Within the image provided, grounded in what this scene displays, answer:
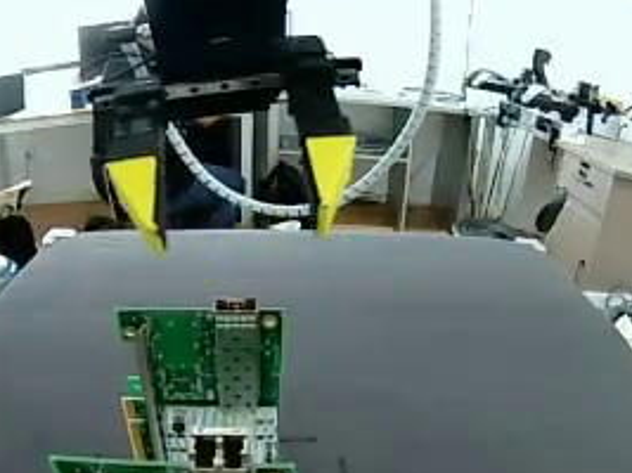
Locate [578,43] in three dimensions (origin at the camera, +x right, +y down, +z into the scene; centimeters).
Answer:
(164.6, -129.5, 267.6)

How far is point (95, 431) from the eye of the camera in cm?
30.3

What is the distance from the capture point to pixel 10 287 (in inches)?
19.15

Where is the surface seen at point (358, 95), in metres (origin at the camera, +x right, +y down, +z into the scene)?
(0.228, -0.739, 2.523)

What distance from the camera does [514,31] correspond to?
9.030ft

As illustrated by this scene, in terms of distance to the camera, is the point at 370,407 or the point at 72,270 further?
the point at 72,270

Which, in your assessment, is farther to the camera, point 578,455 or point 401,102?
point 401,102

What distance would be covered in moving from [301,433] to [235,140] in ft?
6.563

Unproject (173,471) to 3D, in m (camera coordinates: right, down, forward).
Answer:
(-0.035, 0.057, 0.109)

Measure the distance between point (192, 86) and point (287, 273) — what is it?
323 mm

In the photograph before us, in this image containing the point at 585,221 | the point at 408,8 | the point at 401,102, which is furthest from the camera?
the point at 408,8

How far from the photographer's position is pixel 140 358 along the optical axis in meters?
0.179

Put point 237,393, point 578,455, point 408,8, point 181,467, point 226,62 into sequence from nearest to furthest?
point 181,467 < point 237,393 < point 226,62 < point 578,455 < point 408,8

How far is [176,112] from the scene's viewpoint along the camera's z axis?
24.6 cm

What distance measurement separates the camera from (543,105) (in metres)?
1.988

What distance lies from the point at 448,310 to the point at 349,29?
8.567ft

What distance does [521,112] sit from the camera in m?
2.188

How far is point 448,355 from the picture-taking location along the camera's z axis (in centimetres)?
41.9

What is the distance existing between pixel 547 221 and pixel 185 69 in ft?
4.750

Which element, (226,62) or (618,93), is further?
(618,93)

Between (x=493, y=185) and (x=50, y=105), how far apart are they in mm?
2400

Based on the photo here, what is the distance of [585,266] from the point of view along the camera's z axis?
1782 mm

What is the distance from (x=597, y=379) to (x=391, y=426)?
0.731 ft
